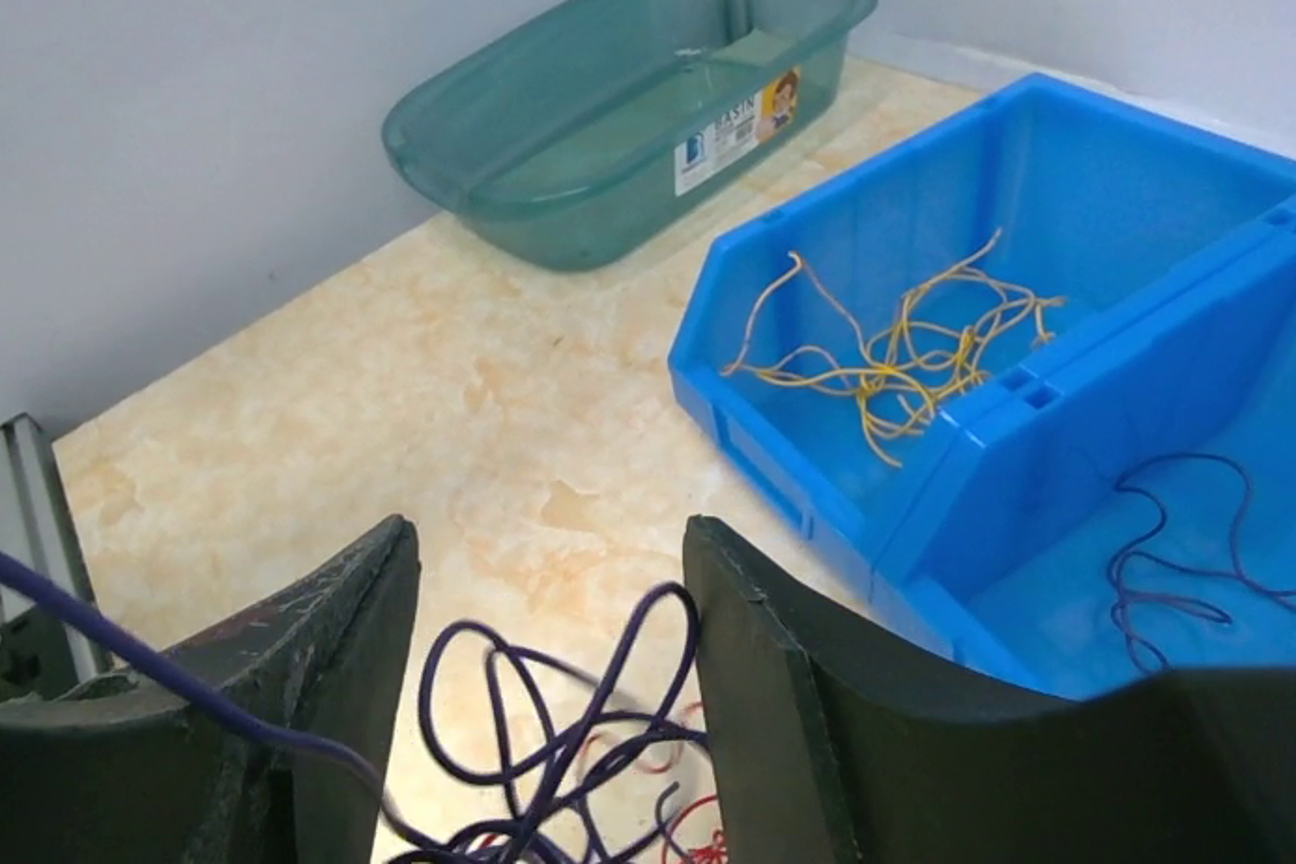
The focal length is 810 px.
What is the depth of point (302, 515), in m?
0.48
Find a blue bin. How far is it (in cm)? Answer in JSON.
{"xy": [1123, 199], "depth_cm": 38.9}
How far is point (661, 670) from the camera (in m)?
0.36
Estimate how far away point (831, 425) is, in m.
0.43
